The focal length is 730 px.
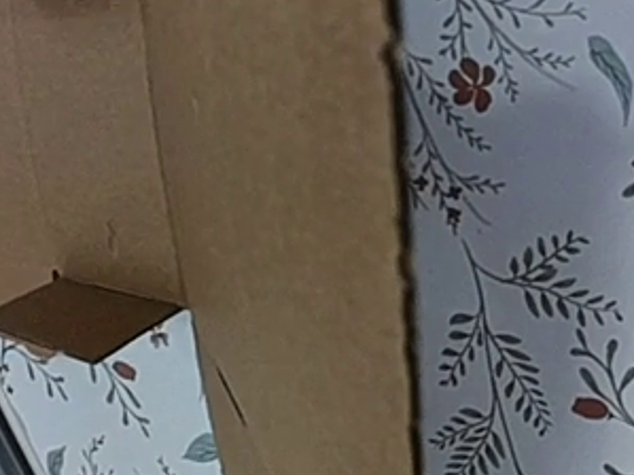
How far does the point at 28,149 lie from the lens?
0.23m

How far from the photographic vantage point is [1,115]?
0.779ft

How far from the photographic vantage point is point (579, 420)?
0.670ft

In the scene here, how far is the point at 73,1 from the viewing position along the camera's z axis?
208 mm

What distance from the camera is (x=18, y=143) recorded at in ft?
0.78

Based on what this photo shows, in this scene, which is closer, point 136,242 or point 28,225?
point 136,242

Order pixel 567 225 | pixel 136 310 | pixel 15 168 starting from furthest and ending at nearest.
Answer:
pixel 15 168, pixel 136 310, pixel 567 225

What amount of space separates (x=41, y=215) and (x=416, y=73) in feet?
0.45

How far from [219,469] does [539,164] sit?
0.16 meters

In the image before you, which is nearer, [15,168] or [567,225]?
[567,225]

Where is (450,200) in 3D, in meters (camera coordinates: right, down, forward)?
(0.038, -0.010, 0.204)

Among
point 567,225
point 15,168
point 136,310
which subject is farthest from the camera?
point 15,168

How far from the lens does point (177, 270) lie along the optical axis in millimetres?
216

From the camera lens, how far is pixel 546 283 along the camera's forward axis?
199 mm

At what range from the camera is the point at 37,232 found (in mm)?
246

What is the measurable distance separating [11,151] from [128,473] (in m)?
0.14

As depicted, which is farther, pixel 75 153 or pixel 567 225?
pixel 75 153

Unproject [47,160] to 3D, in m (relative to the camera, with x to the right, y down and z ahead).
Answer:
(-0.091, -0.024, 0.232)

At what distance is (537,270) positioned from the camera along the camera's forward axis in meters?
0.20

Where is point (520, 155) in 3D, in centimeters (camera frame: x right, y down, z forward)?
(5.6, -2.2, 19.3)

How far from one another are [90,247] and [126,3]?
81mm

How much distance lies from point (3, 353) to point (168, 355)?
9.3 centimetres

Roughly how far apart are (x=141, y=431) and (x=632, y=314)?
0.19 meters
